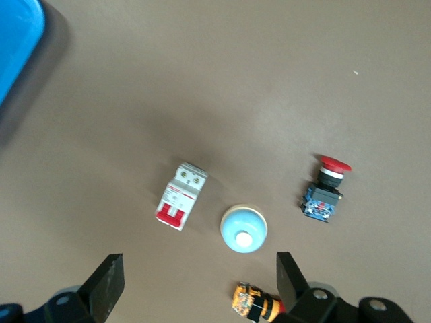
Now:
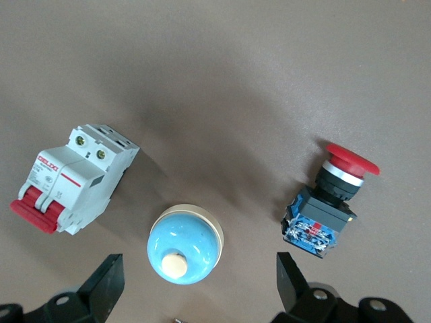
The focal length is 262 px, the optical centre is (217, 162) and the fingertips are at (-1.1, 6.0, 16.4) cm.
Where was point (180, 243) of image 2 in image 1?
[245, 226]
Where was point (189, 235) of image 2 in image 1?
[249, 221]
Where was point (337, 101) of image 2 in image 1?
[322, 132]
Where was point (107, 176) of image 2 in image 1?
[198, 192]
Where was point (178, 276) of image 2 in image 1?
[247, 246]
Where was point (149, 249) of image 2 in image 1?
[224, 233]
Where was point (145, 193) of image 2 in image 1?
[213, 201]
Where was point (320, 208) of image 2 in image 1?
[322, 193]
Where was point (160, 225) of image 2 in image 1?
[229, 218]
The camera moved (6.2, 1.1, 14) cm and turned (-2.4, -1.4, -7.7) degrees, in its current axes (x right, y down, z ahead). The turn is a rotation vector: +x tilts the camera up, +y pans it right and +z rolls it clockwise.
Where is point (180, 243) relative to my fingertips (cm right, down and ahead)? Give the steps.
In image 1: (245, 226)
Lens distortion: small
Corrected for the turn = (245, 226) rotated by (2.4, 1.4, 7.7) degrees = (243, 218)
Shift in x = 243 - 180 = 63 px
Pixels from centre = 243 - 217 = 26 px
Depth = (focal length * move right - pixels from centre * move ahead) / shift = (262 * 6.2 - 26 * 14) / 63 = (1624.4 - 364) / 63 = 1260.4 / 63 = 20.0 cm
Right of the camera = (x - centre x) * depth / focal length = (180 - 217) * 20.0 / 262 = -2.8 cm
Down from the camera = (y - centre y) * depth / focal length = (243 - 162) * 20.0 / 262 = 6.2 cm
Offset = (right, down, depth) - fingertips = (-2.8, 6.2, 20.0) - (-1.1, 6.0, 16.4) = (-1.7, 0.2, 3.6) cm
Between the fingers? no
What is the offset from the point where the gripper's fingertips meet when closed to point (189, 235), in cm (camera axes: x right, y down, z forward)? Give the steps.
In image 1: (249, 221)
Lens distortion: small
Corrected for the turn = (249, 221) rotated by (2.4, 1.4, 7.7) degrees = (248, 214)
Shift in x = 248 - 189 = 59 px
Pixels from centre = 248 - 217 = 31 px
Depth = (focal length * move right - pixels from centre * move ahead) / shift = (262 * 6.2 - 31 * 14) / 59 = (1624.4 - 434) / 59 = 1190.4 / 59 = 20.2 cm
Right of the camera = (x - centre x) * depth / focal length = (189 - 217) * 20.2 / 262 = -2.2 cm
Down from the camera = (y - centre y) * depth / focal length = (235 - 162) * 20.2 / 262 = 5.6 cm
Offset = (right, down, depth) - fingertips = (-2.2, 5.6, 20.2) - (-1.1, 6.0, 16.4) = (-1.1, -0.4, 3.8) cm
Between the fingers? no
